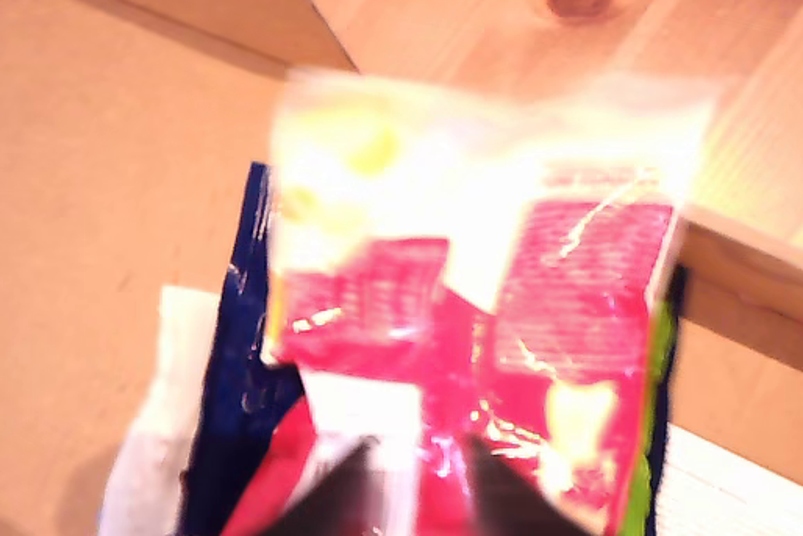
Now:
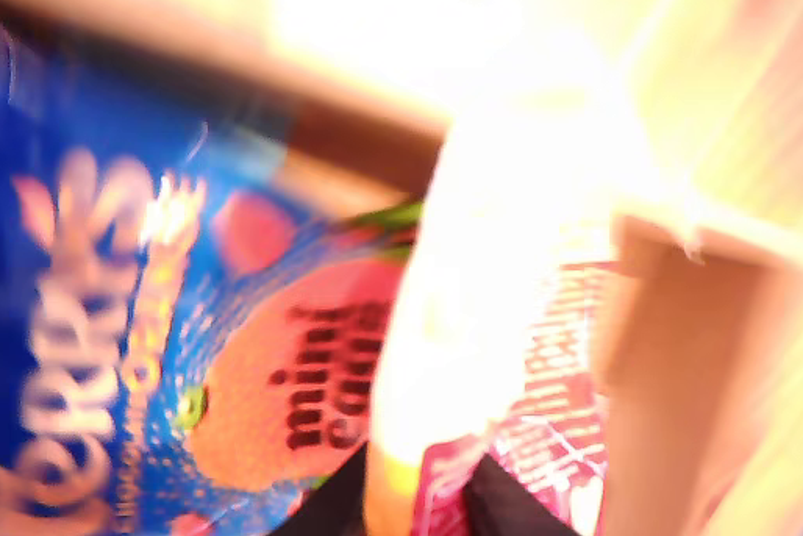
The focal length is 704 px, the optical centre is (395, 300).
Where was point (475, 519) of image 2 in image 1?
on the gripper
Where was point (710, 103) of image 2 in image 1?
out of view
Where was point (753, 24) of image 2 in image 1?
out of view
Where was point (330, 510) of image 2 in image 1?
on the gripper
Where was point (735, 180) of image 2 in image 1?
out of view
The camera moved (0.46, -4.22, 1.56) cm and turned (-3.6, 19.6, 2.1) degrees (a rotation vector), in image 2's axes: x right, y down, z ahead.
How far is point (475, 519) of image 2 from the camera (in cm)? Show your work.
Match in image 1: it moves with the camera, so can't triangulate
Depth by eye ~ 10.1 cm
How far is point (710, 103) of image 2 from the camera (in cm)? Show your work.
Match in image 1: out of view, so can't triangulate
Depth by eye ~ 29.5 cm
